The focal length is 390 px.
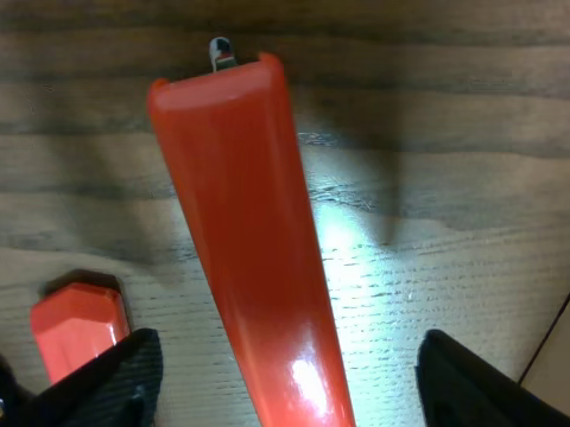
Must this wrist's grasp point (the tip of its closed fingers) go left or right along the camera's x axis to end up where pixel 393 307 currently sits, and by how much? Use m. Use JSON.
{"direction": "right", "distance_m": 0.035}

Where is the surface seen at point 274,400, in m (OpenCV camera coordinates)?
(-0.002, 0.038, 0.078)

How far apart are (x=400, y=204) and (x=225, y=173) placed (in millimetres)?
57

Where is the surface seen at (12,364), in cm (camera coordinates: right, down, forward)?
(-8.6, 4.8, 12.1)

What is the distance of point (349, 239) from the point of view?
0.106 meters

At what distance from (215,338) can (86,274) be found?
4.3 centimetres

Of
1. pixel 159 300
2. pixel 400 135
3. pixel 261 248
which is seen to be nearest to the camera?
pixel 261 248

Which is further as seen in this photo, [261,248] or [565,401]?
[565,401]

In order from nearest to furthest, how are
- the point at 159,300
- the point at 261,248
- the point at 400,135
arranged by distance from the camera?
1. the point at 261,248
2. the point at 400,135
3. the point at 159,300

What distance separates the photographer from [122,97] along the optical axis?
84 mm

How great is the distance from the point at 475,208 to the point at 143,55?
0.296 feet

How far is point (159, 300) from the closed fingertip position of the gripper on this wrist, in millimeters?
41

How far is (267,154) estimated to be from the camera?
61 mm

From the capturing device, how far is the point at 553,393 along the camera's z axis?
0.421 ft

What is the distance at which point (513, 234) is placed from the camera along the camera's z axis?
4.29 inches

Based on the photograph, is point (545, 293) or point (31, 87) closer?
point (31, 87)

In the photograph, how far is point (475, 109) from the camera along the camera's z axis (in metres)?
0.090

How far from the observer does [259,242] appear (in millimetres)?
66

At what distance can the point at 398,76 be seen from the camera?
86 mm

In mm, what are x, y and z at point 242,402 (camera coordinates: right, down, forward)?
(-15, 68, 138)

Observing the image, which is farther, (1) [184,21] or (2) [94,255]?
(2) [94,255]

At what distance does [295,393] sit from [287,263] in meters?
0.029

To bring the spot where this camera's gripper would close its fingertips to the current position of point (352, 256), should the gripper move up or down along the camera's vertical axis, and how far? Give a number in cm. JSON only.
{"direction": "up", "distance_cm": 2.2}

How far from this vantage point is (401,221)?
0.342 ft

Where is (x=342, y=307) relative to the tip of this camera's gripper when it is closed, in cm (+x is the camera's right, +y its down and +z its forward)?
(1.8, -0.5, 2.3)
